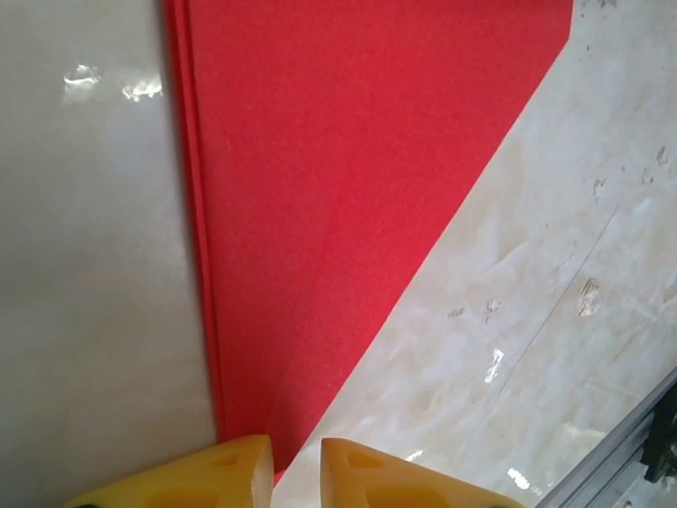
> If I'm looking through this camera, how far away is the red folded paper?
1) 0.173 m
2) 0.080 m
2
